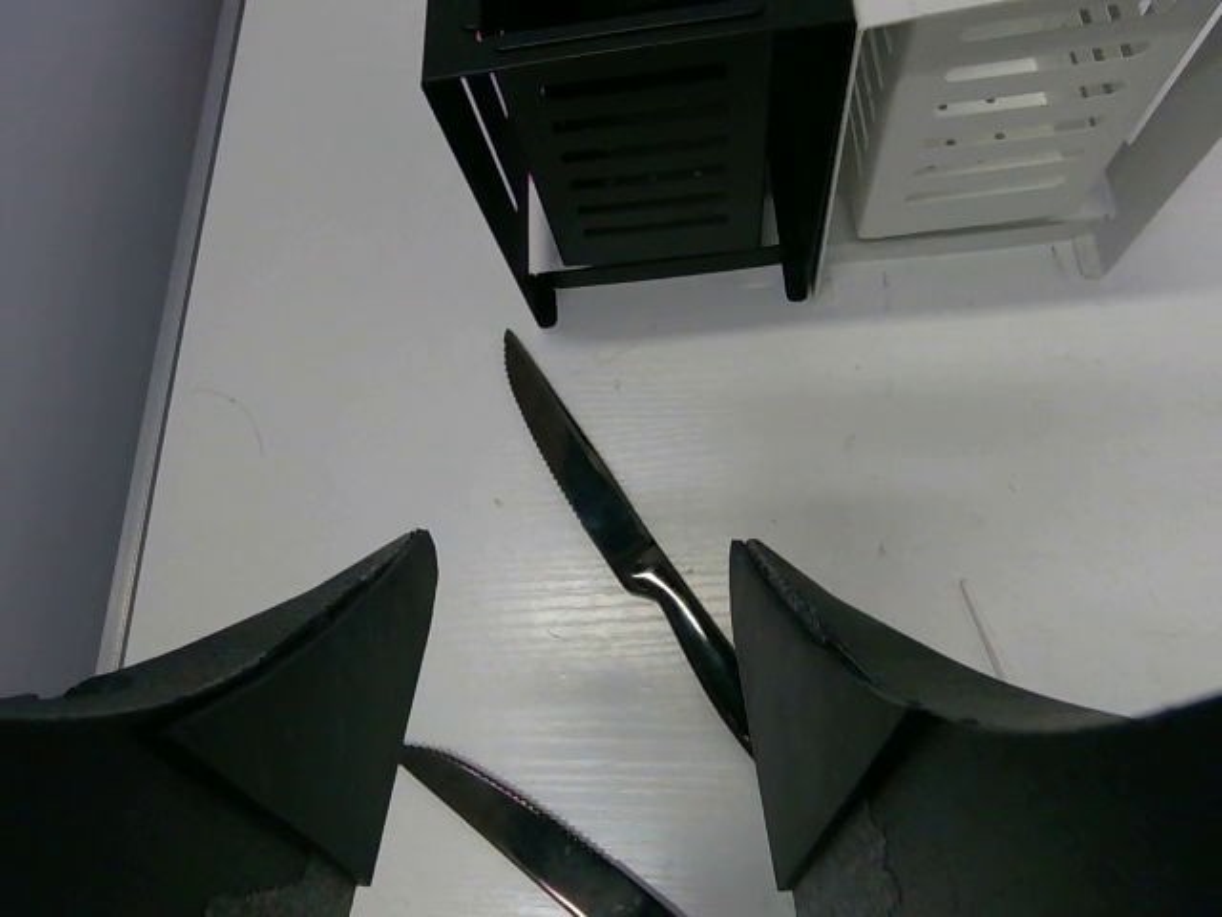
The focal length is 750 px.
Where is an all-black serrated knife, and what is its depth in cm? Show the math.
Pixel: (604, 511)
Endpoints: (605, 557), (646, 528)
Span in pixels = √((646 - 605)² + (557 - 528)²) = 50 px
Physical span ≈ 1.8 cm
Distance = focal length · physical span / span in pixels = 750 · 1.8 / 50 = 27.0 cm
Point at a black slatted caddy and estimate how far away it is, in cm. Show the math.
Pixel: (652, 119)
Endpoints: (459, 163), (833, 163)
Span in pixels = 833 - 459 = 374 px
Physical span ≈ 10.9 cm
Distance = focal length · physical span / span in pixels = 750 · 10.9 / 374 = 21.9 cm
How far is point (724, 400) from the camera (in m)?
0.29
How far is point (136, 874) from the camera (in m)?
0.06
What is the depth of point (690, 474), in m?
0.28
